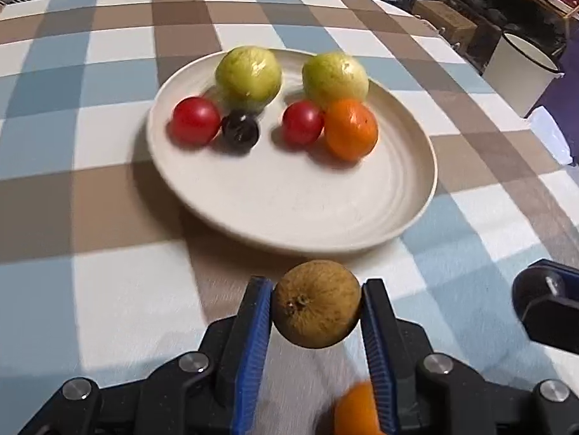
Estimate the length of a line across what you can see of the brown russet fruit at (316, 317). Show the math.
Physical span ≈ 2.7 cm
Edges: (316, 260), (316, 349)
Span in the image = 349 − 260 = 89 px
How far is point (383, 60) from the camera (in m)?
0.469
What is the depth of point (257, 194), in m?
0.271
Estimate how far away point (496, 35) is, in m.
1.585
